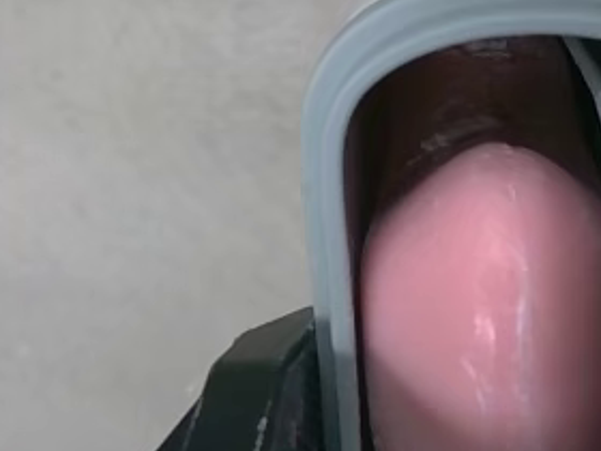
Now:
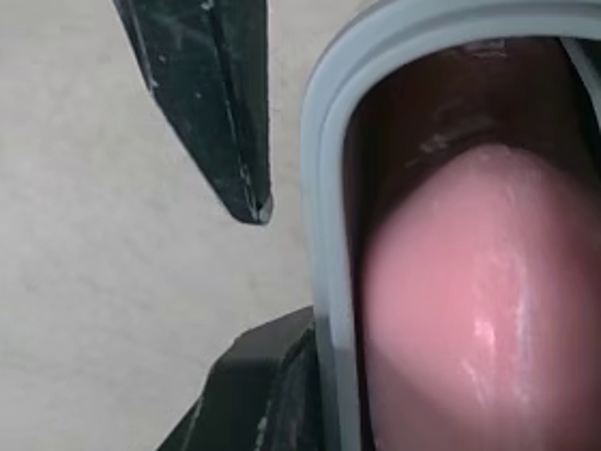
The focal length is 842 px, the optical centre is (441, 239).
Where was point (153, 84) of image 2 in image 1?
moved
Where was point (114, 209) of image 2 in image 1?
[126, 192]
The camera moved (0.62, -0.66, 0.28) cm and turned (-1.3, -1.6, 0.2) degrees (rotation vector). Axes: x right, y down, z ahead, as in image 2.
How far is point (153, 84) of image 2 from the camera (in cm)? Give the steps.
In image 1: it moved, so can't triangulate
Estimated depth ≈ 7.0 cm
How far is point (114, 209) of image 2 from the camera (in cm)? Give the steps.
In image 1: (126, 192)
Lens distortion: small
Without the rotation = (126, 192) rotated by (1.3, 1.6, -0.2) degrees = (152, 174)
Disparity in x = 152 − 114 = 38 px
Pixels from centre = 152 − 441 = -289 px
Depth = (focal length × move right − pixels from centre × move ahead) / disparity = (842 × 0.62 − (-289) × 0.28) / 38 = (522.04 − (-80.92)) / 38 = 602.96 / 38 = 15.9 cm
